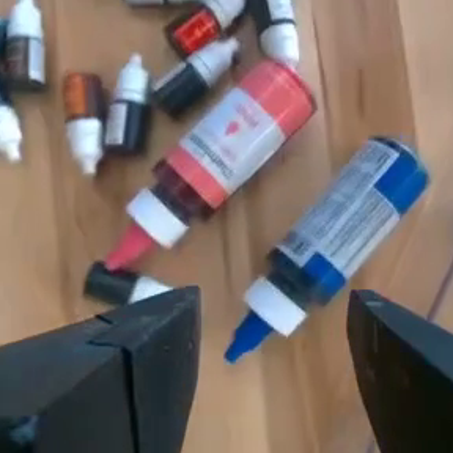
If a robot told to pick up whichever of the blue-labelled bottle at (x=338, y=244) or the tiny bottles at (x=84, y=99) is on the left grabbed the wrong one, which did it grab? the blue-labelled bottle
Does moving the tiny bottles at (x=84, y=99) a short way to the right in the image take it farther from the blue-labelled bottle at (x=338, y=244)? no
